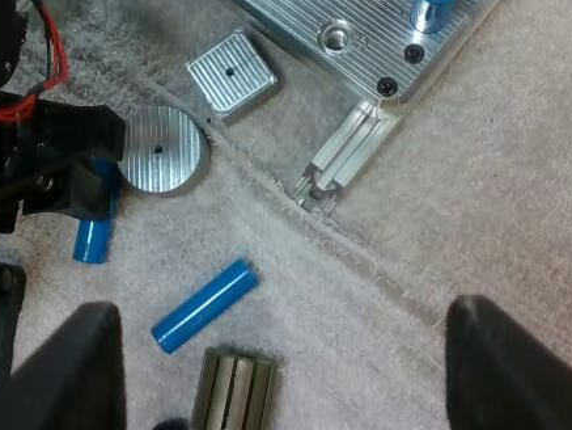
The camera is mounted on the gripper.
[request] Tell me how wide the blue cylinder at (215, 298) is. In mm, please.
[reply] 17
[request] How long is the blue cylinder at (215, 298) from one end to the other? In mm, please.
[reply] 65
